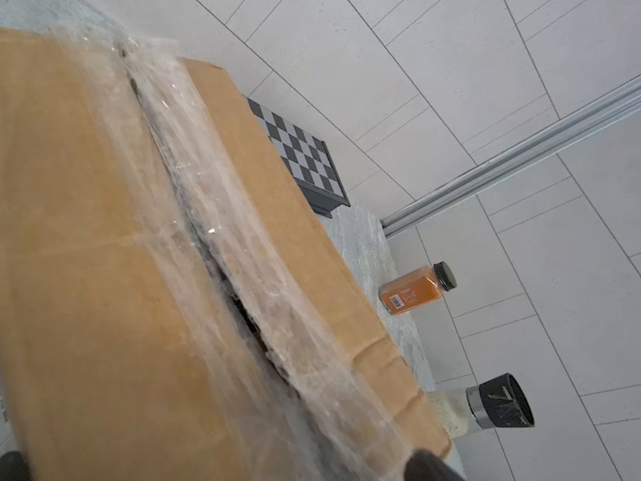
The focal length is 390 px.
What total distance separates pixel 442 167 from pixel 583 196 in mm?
213

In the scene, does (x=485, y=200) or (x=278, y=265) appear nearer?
(x=278, y=265)

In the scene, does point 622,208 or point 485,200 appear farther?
point 485,200

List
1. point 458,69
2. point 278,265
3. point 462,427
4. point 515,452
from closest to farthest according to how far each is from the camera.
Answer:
1. point 278,265
2. point 462,427
3. point 458,69
4. point 515,452

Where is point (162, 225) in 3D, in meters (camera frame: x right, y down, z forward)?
(-0.056, -0.005, 0.128)

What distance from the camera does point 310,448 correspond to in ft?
0.42

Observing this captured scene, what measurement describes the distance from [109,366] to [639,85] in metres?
0.89

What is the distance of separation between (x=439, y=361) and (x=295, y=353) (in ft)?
2.40

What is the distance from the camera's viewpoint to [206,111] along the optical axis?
0.17 metres

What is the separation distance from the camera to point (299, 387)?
135mm

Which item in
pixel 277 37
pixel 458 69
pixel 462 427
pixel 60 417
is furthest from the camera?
pixel 458 69

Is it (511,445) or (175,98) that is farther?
(511,445)

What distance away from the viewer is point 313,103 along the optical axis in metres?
0.64

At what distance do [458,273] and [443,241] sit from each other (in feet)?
0.23

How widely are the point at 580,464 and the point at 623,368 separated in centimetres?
14.2

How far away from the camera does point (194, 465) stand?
0.10 meters

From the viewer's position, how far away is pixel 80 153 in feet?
0.38

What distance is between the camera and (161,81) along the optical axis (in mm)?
160

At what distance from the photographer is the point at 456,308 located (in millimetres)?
833

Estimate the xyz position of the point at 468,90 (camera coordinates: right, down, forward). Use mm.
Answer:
(219, -220, 703)

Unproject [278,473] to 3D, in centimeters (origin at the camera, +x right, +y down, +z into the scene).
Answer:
(-1.3, 6.6, 11.7)

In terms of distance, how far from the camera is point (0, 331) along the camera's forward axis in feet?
0.26

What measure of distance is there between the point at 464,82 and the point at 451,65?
0.153 feet
